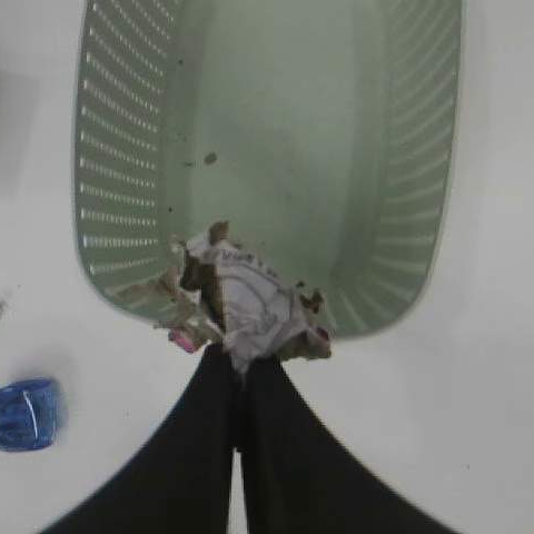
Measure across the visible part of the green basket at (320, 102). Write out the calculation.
Actual size ≈ 15.6 cm
Edges: (75, 169), (448, 169)
Size in the image = 448 - 75 = 373 px
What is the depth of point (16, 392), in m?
0.31
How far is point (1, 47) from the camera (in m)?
0.34
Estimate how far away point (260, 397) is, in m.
0.09
